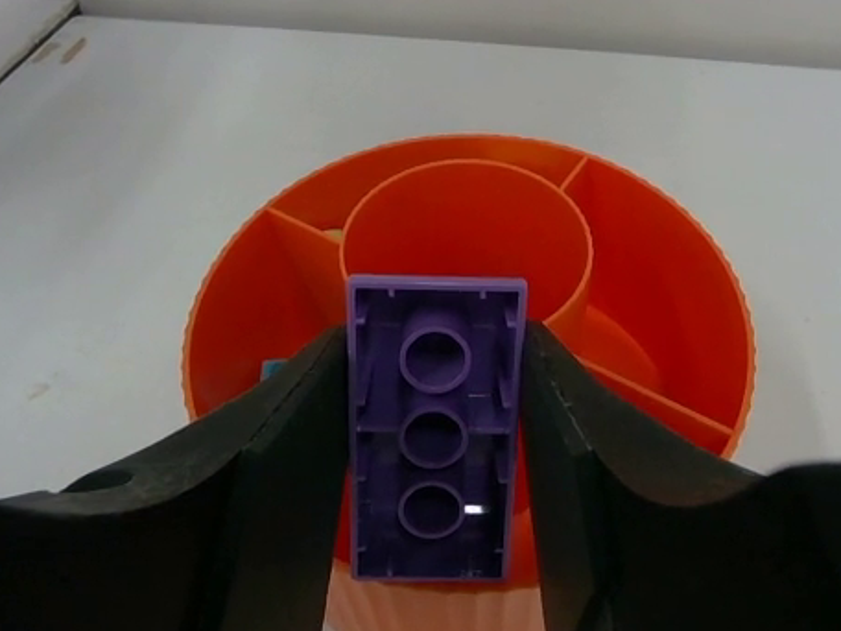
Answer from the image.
From where the picture was taken, the purple brick located at 434,434 is about 14 cm away.
